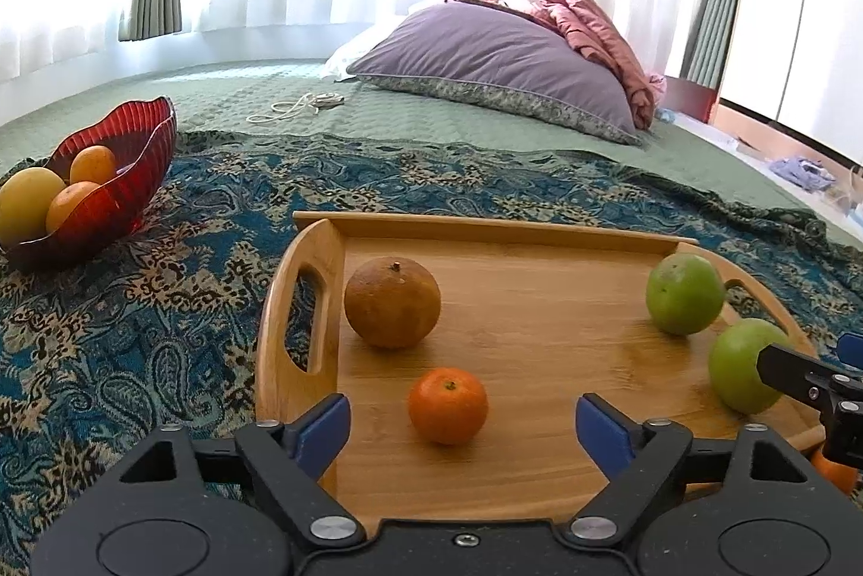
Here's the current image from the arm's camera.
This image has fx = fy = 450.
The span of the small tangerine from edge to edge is thirty-five millimetres.
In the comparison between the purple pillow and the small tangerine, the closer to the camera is the small tangerine.
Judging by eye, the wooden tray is one hundred eighty-nine millimetres from the camera.
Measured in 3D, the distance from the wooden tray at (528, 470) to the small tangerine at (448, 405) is fifty millimetres.
